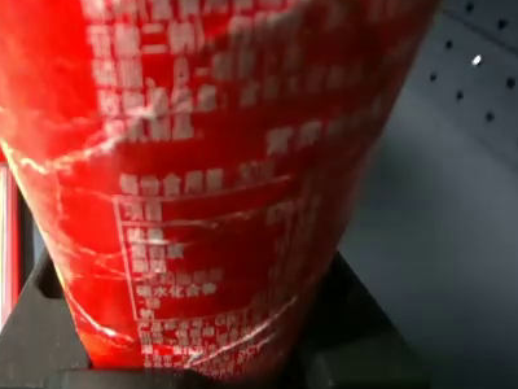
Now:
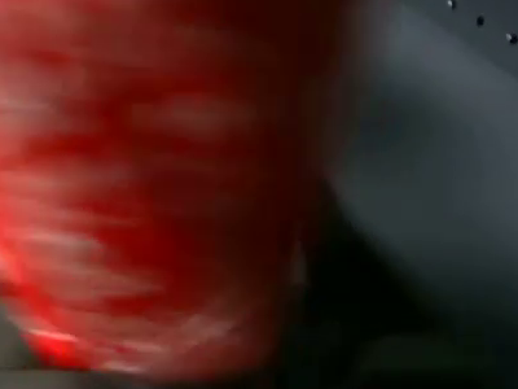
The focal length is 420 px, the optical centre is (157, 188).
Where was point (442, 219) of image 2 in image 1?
[396, 260]
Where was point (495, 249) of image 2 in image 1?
[439, 287]
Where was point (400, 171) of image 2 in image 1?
[362, 215]
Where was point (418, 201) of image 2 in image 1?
[377, 243]
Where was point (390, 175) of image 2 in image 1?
[353, 218]
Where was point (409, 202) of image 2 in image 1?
[369, 244]
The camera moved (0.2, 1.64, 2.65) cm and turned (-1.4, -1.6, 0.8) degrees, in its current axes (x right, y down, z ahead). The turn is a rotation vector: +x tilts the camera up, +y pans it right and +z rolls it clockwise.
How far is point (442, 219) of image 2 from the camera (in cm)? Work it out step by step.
In image 1: (396, 260)
Lens distortion: small
Corrected for the turn = (396, 260) rotated by (1.4, 1.6, -0.8) degrees = (412, 247)
Disparity in x = 412 - 442 = -30 px
Pixels from centre = 412 - 157 = 255 px
Depth = (focal length * move right - pixels from centre * move ahead) / disparity = (420 * 0.2 - 255 * 2.65) / (-30) = (84 - 675.75) / (-30) = -591.75 / (-30) = 19.7 cm
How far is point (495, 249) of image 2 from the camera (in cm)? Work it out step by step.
In image 1: (439, 287)
Lens distortion: small
Corrected for the turn = (439, 287) rotated by (1.4, 1.6, -0.8) degrees = (456, 274)
Disparity in x = 456 - 495 = -39 px
Pixels from centre = 456 - 157 = 299 px
Depth = (focal length * move right - pixels from centre * move ahead) / disparity = (420 * 0.2 - 299 * 2.65) / (-39) = (84 - 792.35) / (-39) = -708.35 / (-39) = 18.2 cm
